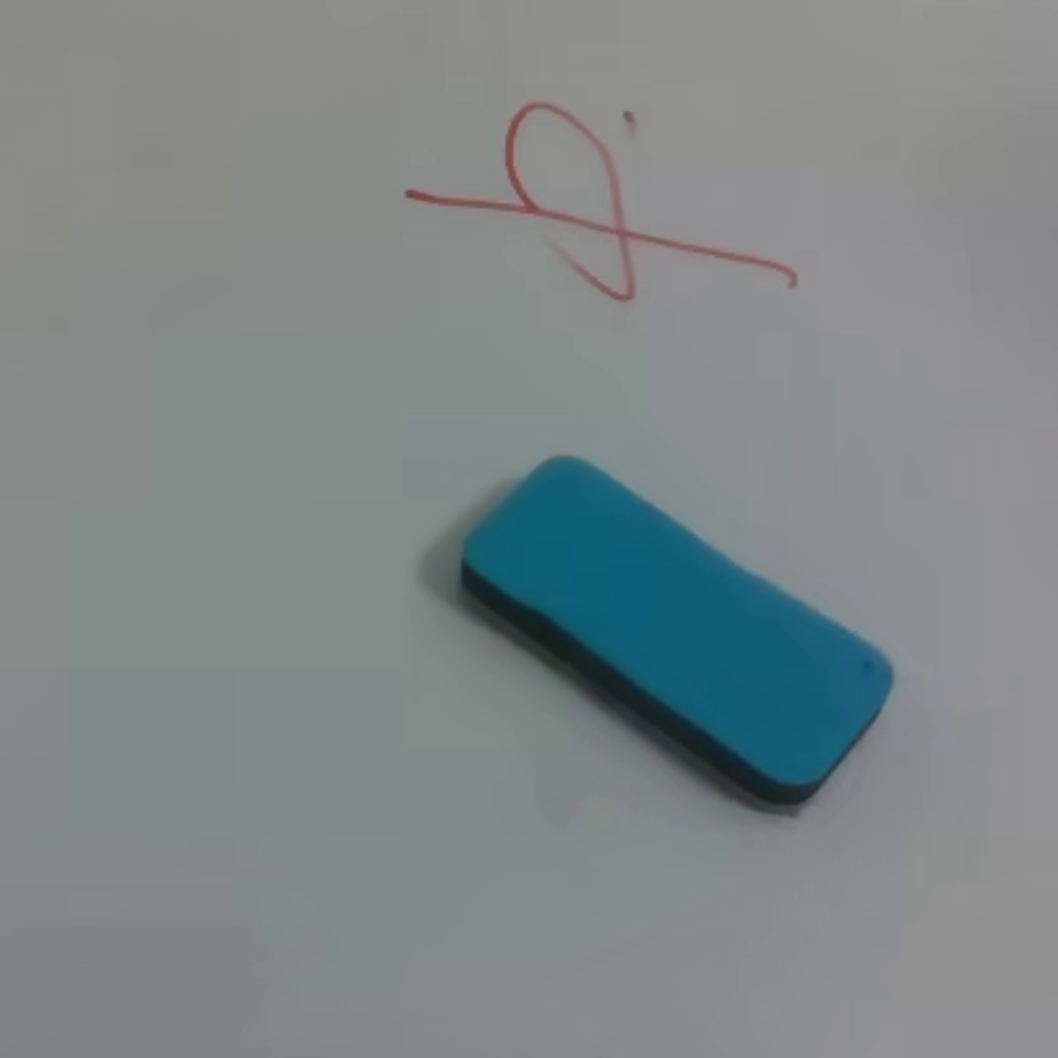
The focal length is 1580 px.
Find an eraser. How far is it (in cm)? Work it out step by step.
Position in the image: (741, 671)
Edge pixels: (500, 505), (850, 746)
Size in the image = sqrt((850 - 500)^2 + (746 - 505)^2) = 425 px
Real size ≈ 10.7 cm
Depth = focal length * real size / size in the image = 1580 * 10.7 / 425 = 39.8 cm
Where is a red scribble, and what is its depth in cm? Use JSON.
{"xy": [525, 207], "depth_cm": 47.6}
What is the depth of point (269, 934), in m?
0.382
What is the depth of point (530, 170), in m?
0.481
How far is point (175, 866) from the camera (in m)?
0.388
